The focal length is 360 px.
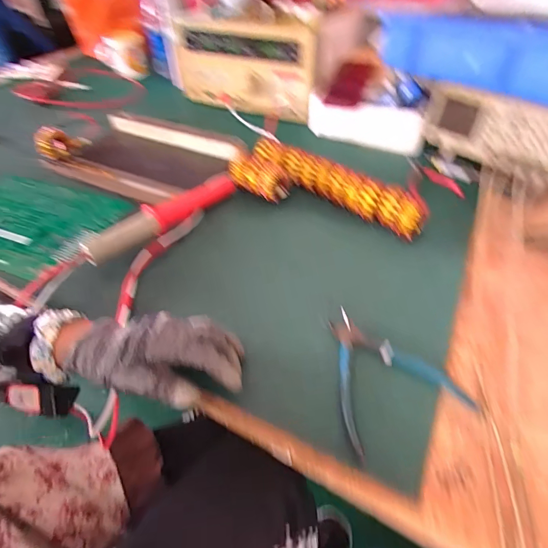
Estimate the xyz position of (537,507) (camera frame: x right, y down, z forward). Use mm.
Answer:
(203, 180, 279)

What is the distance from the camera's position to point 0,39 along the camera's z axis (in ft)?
3.237

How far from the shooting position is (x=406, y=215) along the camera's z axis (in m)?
0.467

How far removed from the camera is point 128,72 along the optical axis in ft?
3.016

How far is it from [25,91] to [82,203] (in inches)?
19.58

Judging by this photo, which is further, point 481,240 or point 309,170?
point 309,170

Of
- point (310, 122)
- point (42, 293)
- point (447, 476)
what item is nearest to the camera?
point (447, 476)

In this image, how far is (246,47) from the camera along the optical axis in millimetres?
694

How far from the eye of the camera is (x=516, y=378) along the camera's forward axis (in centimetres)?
35.6

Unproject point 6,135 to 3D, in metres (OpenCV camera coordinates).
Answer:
(-0.537, -0.278, 0.728)

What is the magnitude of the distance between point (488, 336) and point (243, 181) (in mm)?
387

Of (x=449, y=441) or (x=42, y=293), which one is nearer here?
(x=449, y=441)

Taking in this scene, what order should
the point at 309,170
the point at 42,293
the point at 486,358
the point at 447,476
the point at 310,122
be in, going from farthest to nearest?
1. the point at 310,122
2. the point at 309,170
3. the point at 42,293
4. the point at 486,358
5. the point at 447,476

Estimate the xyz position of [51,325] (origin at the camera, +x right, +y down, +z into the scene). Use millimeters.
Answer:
(-194, 45, 315)

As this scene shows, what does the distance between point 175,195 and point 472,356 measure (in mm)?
446

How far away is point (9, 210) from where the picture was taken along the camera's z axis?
1.809 feet

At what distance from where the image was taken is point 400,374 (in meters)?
0.358

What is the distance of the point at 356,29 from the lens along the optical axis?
0.716 m

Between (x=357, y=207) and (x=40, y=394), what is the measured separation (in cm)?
42.6

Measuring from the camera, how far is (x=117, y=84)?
88.4 centimetres

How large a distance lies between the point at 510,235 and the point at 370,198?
184 mm

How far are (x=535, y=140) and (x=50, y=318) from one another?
0.620 meters

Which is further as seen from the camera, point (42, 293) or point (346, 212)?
point (346, 212)
